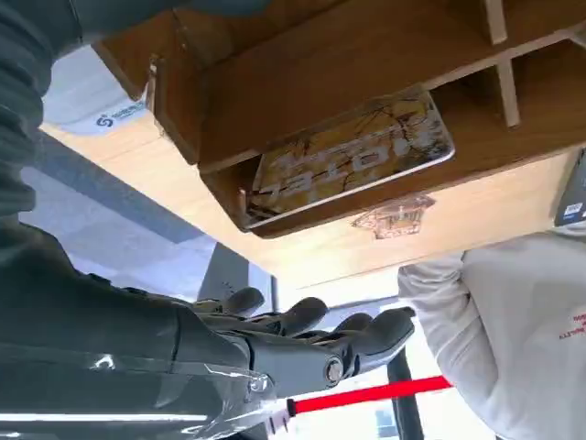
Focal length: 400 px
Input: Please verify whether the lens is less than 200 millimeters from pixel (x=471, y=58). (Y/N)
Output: Y.
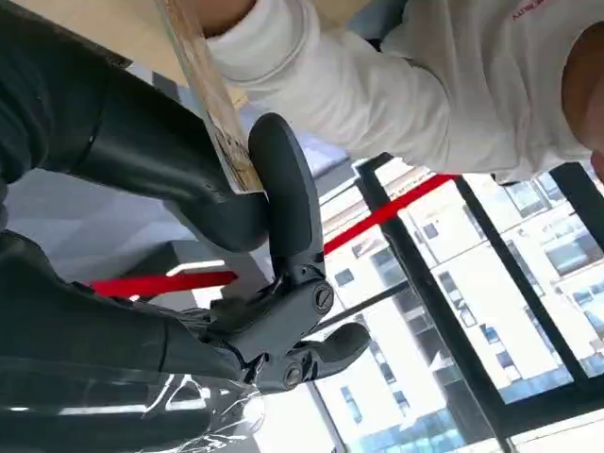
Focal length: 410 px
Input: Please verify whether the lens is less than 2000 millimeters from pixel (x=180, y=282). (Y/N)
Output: Y.
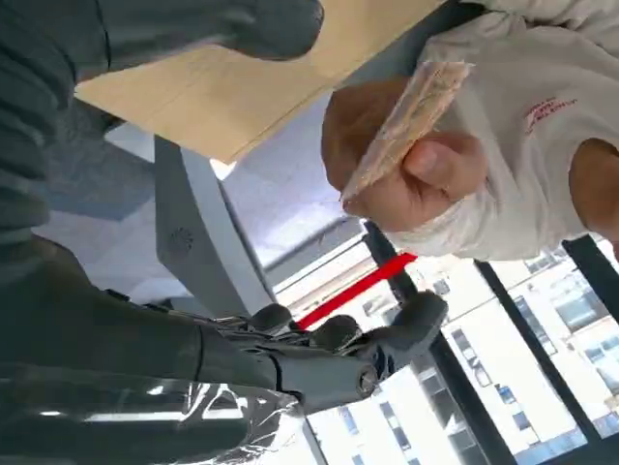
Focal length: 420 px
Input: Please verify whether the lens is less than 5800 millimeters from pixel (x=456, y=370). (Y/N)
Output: Y.
